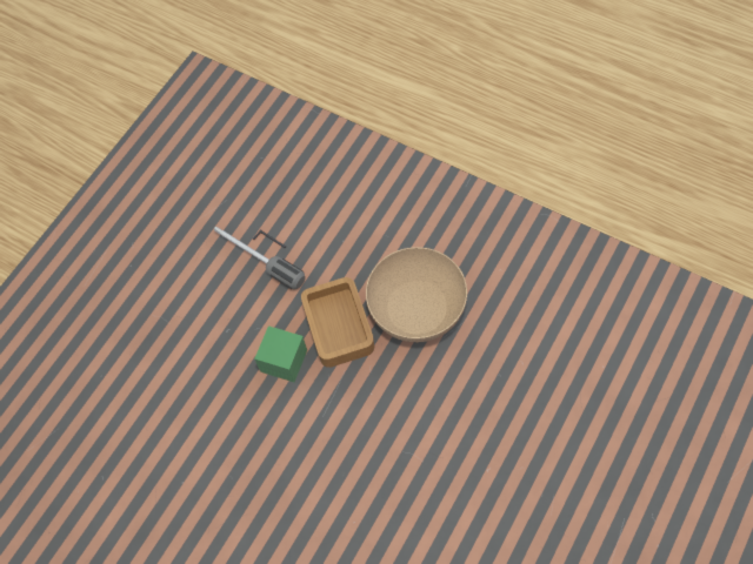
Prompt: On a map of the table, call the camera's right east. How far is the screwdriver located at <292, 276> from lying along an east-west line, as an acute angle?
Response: 35 degrees

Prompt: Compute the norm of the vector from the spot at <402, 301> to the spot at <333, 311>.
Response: 8.0 cm

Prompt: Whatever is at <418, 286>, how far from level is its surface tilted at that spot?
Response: 2 degrees

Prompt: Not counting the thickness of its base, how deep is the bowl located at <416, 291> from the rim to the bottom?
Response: 4.0 cm

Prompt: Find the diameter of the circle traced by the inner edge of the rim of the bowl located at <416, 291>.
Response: 10.8 cm

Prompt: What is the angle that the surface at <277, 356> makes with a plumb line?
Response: 90 degrees

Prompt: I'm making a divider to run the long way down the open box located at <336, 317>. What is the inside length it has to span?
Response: 7.7 cm

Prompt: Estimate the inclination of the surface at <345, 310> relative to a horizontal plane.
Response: 0 degrees

